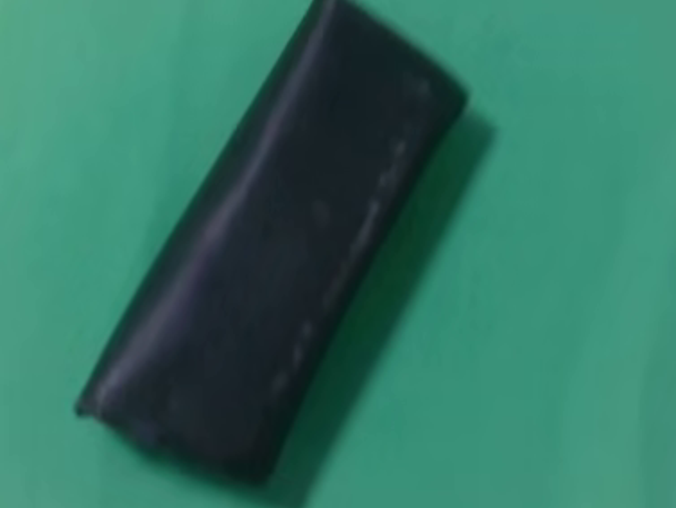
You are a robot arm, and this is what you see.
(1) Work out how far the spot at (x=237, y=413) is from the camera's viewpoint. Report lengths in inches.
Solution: Roughly 14.5 in from the viewpoint.
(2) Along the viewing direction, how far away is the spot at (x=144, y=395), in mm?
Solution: The camera is 366 mm from the spot at (x=144, y=395).
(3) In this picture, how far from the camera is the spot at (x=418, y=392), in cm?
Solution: 38.5 cm or so.
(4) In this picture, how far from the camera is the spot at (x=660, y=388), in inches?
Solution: Close to 14.9 in.
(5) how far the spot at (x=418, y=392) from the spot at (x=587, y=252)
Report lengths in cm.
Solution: Around 8.0 cm, point to point.
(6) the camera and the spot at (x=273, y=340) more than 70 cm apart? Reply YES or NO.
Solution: NO
